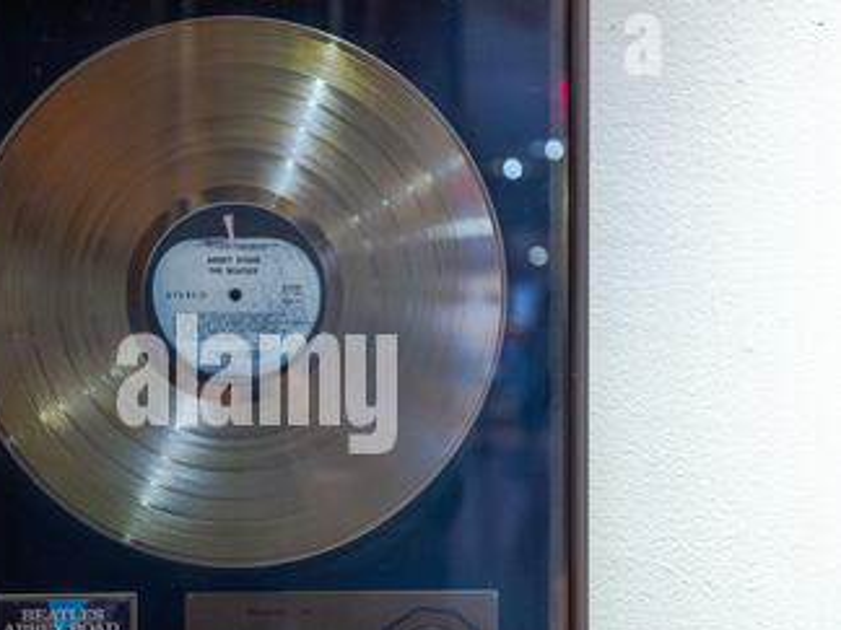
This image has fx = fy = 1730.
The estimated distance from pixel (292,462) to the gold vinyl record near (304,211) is 14.0 cm.
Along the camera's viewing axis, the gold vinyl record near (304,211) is 95.5 cm out.
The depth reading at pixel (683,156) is 97.1 cm.
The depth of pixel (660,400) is 97.7 cm.
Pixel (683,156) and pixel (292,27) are 23.2 cm apart.
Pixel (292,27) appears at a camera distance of 94.9 cm.
